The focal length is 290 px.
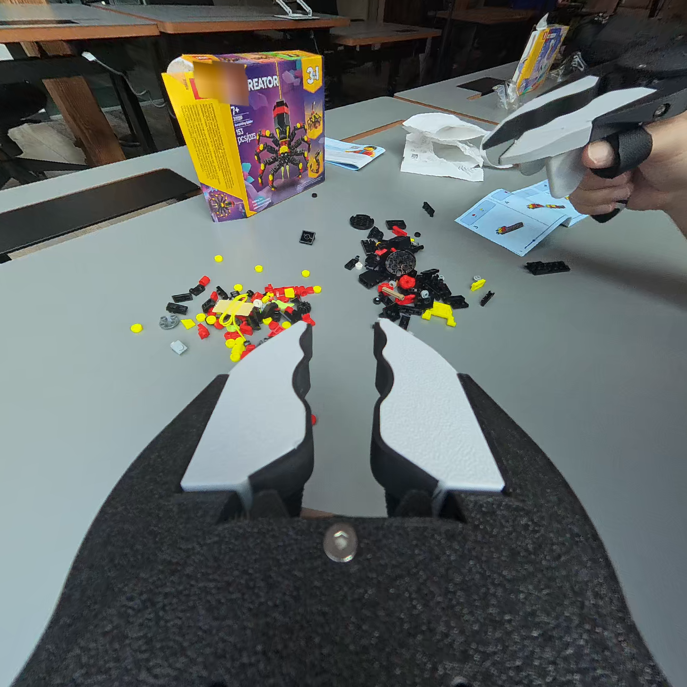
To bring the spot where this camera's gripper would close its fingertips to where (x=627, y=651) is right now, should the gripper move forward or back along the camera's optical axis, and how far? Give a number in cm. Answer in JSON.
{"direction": "back", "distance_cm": 10.2}

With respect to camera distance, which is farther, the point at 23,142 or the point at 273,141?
the point at 23,142

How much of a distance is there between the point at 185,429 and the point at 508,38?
5.530m

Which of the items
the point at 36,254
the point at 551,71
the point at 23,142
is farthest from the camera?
the point at 23,142

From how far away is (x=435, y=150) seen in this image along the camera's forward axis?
21.73 inches

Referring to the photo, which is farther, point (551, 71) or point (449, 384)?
point (551, 71)

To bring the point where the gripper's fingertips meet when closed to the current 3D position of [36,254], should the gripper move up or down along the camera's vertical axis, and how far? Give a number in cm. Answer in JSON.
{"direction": "up", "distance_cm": 8.4}

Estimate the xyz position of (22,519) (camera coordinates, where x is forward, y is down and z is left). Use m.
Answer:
(0.162, 0.099, 0.180)

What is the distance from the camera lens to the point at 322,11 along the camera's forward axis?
2.691 metres

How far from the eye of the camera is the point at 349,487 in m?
0.181

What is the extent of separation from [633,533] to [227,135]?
46.8 centimetres

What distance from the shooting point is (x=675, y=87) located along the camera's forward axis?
0.187 metres

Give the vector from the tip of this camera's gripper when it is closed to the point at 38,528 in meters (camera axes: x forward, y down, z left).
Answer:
(0.016, 0.112, 0.168)

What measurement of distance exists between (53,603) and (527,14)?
18.231 ft

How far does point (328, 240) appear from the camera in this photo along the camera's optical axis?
35.2 centimetres

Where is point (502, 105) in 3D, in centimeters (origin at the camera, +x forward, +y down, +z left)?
(77.2, -63.7, -42.5)

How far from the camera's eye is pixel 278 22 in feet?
4.895

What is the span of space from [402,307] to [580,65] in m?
1.448

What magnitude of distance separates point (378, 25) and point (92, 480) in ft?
12.053

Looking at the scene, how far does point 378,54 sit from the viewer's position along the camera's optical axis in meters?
2.211

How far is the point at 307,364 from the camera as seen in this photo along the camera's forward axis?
103 mm

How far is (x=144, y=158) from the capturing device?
469mm

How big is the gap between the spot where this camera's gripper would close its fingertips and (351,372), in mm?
98

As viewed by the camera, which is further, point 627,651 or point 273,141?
point 273,141

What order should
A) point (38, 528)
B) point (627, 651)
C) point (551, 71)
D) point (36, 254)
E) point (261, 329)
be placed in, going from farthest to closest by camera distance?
1. point (551, 71)
2. point (36, 254)
3. point (261, 329)
4. point (38, 528)
5. point (627, 651)

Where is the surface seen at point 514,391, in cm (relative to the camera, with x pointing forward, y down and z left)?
(23.2, 3.9, -13.8)

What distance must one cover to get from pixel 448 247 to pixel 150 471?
1.219 ft
